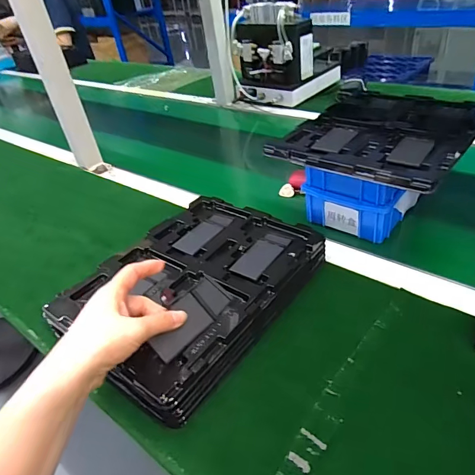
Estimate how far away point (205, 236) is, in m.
0.511
